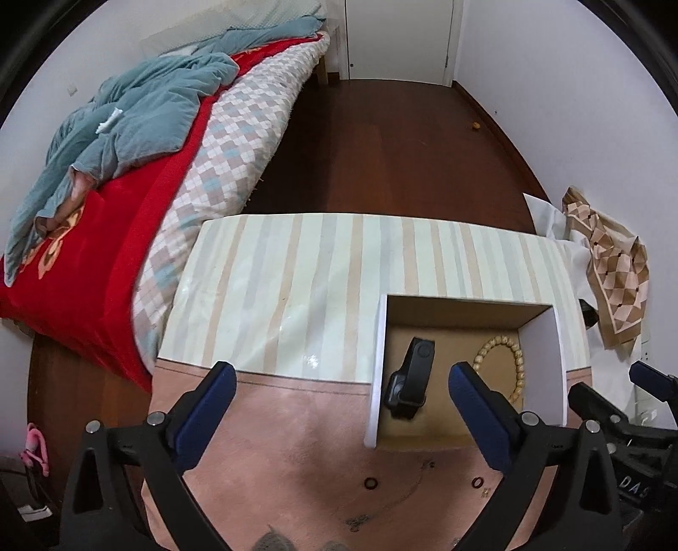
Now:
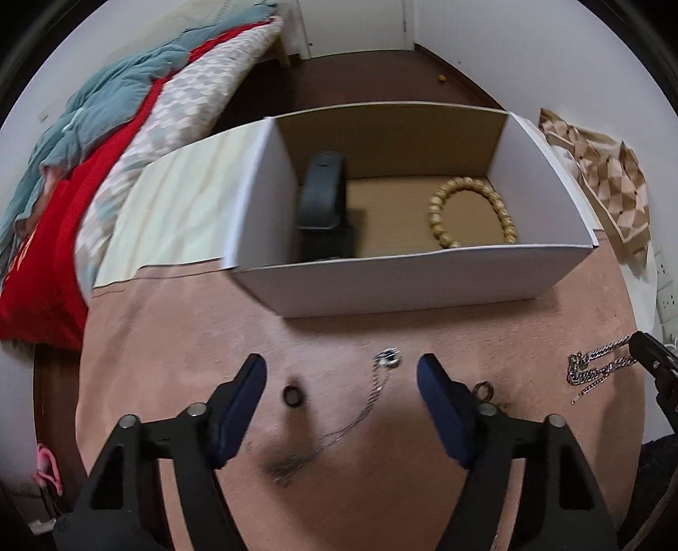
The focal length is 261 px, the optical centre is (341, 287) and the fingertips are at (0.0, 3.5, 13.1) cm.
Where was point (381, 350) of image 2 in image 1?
[428, 461]
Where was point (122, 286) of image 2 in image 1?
[199, 372]
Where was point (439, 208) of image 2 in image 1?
[480, 365]
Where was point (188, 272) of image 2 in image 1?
[284, 385]
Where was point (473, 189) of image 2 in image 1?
[506, 345]
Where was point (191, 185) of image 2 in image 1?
[270, 283]
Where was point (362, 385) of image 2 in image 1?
[412, 478]
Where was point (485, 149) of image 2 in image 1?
[523, 319]
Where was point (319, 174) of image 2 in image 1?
[420, 363]
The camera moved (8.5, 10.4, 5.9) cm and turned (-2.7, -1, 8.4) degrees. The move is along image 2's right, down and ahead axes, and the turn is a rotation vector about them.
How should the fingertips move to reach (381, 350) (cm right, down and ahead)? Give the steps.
Same point in image 1: (428, 461)
Lens distortion: too large to triangulate
Depth: about 14.7 cm
Right of the camera: about 2.4 cm
Down from the camera: about 3.7 cm
Offset = (right, down, depth) - fingertips = (2.4, 3.7, 14.7) - (0.0, 3.5, 13.1) = (2.4, 0.2, 1.6) cm
Between the fingers? no
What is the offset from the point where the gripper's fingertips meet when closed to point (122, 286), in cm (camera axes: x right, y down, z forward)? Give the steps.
Same point in image 1: (199, 372)
Lens distortion: too large to triangulate
Depth: about 19.2 cm
Right of the camera: about -21.9 cm
Down from the camera: about -0.1 cm
Offset = (right, down, depth) - fingertips = (-21.9, -0.1, 19.2) - (0.0, 3.5, 13.1) = (-21.9, -3.6, 6.1) cm
Between the fingers? no
